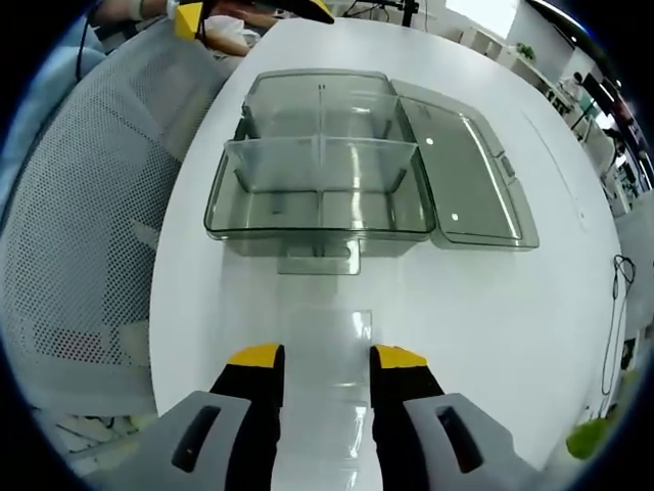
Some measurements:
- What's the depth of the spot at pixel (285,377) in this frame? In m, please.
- 0.114m.
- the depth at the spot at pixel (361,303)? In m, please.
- 0.130m.
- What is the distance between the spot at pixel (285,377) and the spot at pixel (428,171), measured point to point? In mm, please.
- 163mm.
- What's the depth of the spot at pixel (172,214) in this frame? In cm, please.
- 14.6cm.
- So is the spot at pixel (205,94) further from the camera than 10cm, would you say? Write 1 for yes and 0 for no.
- 1
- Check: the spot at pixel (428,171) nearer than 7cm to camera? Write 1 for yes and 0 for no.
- 0
